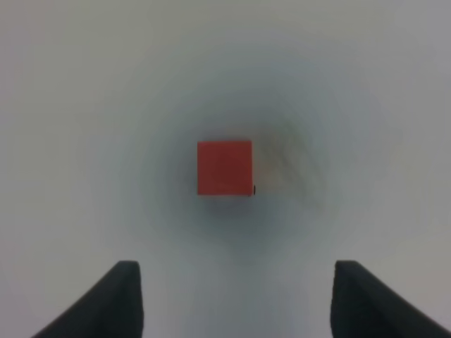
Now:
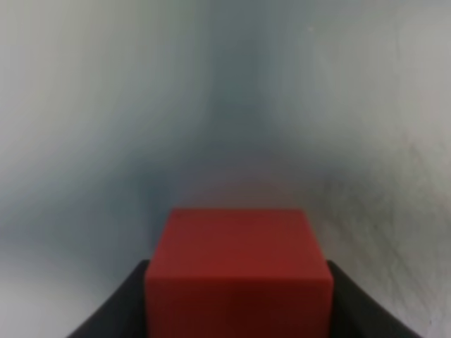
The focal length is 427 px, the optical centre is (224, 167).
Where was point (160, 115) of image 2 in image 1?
[204, 117]
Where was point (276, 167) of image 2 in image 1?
[247, 134]
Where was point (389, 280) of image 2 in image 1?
[294, 179]
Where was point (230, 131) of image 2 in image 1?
[229, 121]
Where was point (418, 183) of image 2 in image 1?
[299, 138]
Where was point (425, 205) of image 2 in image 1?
[303, 147]
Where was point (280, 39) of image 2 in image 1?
[245, 90]
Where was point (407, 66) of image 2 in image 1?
[289, 97]
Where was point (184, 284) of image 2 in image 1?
[215, 148]
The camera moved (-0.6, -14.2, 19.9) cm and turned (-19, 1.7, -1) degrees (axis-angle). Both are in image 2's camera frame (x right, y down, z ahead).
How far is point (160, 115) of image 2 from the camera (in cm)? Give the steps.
Match in image 1: (204, 117)
Lens distortion: small
Corrected for the turn = (204, 117) rotated by (19, -1.7, 1) degrees = (191, -39)
Disparity in y = -39 - 115 = -154 px
Pixels from centre = -39 - 167 = -206 px
Depth = (focal length * move down - pixels from centre * move ahead) / disparity = (427 * (-14.2) - (-206) * 19.9) / (-154) = (-6063.4 - (-4099.4)) / (-154) = -1964 / (-154) = 12.8 cm
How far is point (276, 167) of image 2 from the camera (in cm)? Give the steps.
Match in image 1: (247, 134)
Lens distortion: small
Corrected for the turn = (247, 134) rotated by (19, -1.7, 1) degrees = (238, -17)
Disparity in y = -17 - 167 = -184 px
Pixels from centre = -17 - 167 = -184 px
Depth = (focal length * move down - pixels from centre * move ahead) / disparity = (427 * (-14.2) - (-184) * 19.9) / (-184) = (-6063.4 - (-3661.6)) / (-184) = -2401.8 / (-184) = 13.1 cm
